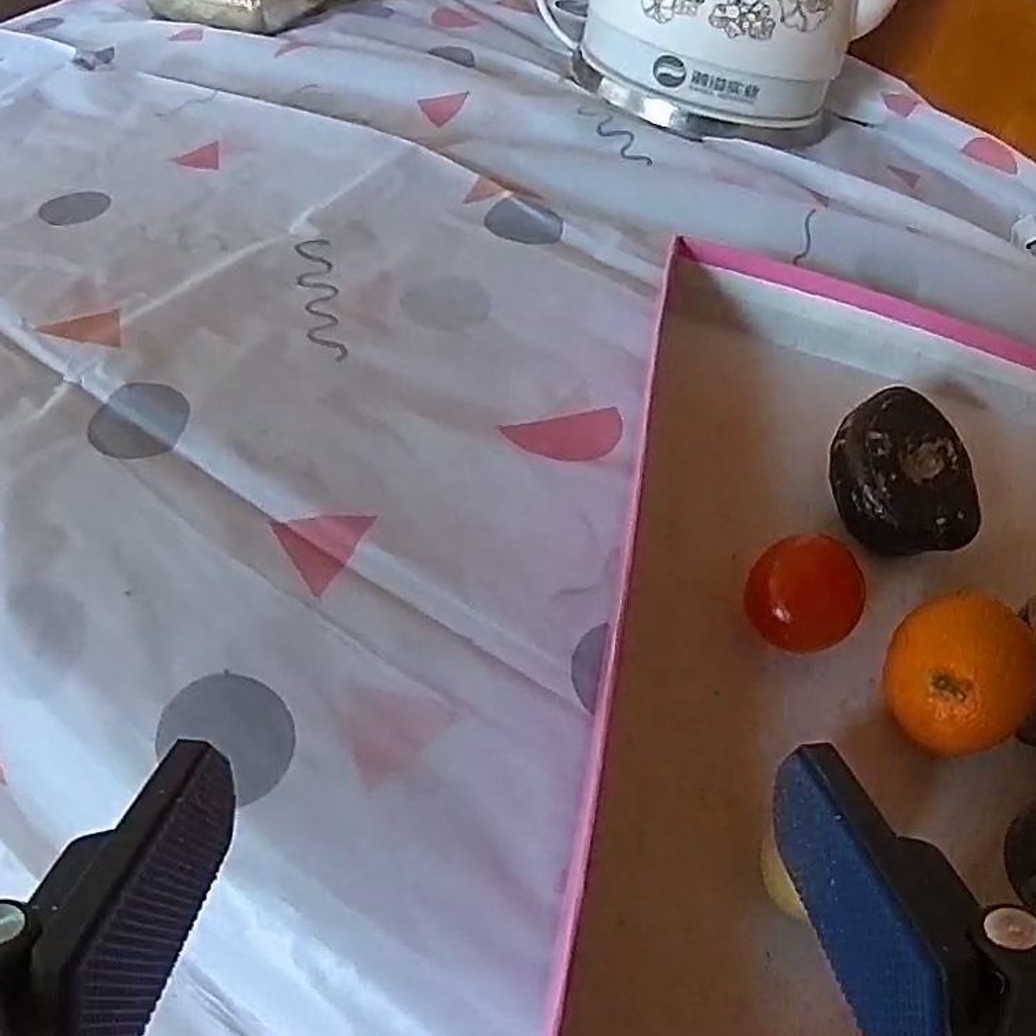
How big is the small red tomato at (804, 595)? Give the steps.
True size ≈ 2.8 cm
Opposite edges: (804, 534), (804, 652)
Apparent size = 652 − 534 = 118 px
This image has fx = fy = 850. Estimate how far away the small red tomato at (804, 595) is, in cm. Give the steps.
Depth = focal length × true size / apparent size = 850 × 2.8 / 118 = 20.2 cm
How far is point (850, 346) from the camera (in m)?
0.28
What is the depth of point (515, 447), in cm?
23.8
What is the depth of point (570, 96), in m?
0.41
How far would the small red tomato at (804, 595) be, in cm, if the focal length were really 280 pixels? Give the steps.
Depth = focal length × true size / apparent size = 280 × 2.8 / 118 = 6.6 cm
